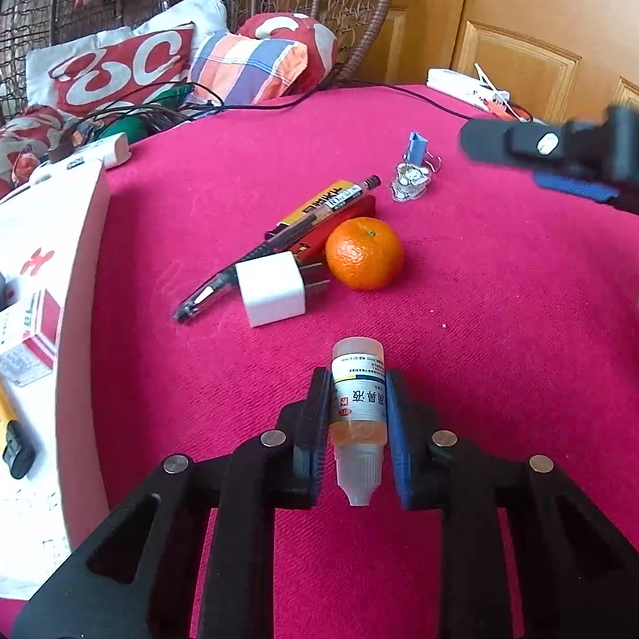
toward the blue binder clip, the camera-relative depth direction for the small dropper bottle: farther
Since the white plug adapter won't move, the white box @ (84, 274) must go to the right in the image to meet it.
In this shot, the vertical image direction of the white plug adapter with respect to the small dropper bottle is up.
